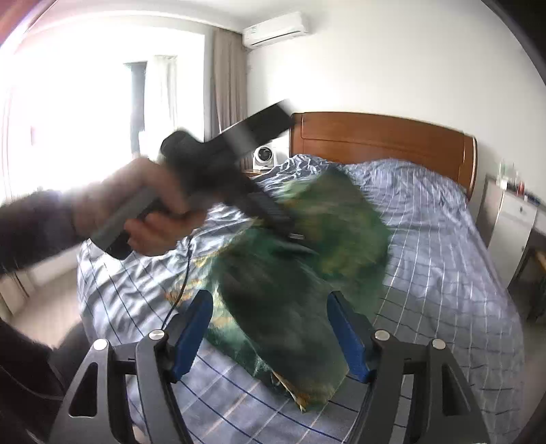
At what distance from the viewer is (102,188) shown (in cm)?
14.0

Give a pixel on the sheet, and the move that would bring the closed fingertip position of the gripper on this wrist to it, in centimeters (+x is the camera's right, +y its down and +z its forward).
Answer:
(443,239), offset (70.2, -2.2, 49.4)

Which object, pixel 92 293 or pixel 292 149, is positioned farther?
pixel 292 149

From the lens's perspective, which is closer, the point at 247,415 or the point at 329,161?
the point at 247,415

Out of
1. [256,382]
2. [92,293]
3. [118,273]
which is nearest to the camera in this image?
[256,382]

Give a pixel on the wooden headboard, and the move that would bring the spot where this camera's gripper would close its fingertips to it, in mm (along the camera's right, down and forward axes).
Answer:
[382,140], offset (949, -836, 1308)

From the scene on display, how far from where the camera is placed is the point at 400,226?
72.5cm

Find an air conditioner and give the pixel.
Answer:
[274, 29]

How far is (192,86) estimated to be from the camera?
6.699 ft

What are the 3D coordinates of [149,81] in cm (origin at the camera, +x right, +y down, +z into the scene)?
(-165.3, -213.2, 194.6)

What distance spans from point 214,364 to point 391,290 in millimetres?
391

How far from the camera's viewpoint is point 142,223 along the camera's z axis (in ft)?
0.525

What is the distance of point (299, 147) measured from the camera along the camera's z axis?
196.6 cm

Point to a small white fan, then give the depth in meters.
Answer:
[263,157], 2.261 meters

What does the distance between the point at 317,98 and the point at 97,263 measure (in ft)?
7.248

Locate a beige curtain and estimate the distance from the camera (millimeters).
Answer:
(228,81), 2008 millimeters

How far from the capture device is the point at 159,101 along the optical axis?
2.161 metres

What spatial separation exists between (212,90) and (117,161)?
1533 mm

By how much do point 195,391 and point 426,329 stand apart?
40.1 cm

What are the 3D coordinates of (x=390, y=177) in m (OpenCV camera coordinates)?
(0.819, -0.390, 1.194)

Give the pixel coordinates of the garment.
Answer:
(293,307)

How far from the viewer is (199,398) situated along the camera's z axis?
8.08 inches

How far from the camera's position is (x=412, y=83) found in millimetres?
1105
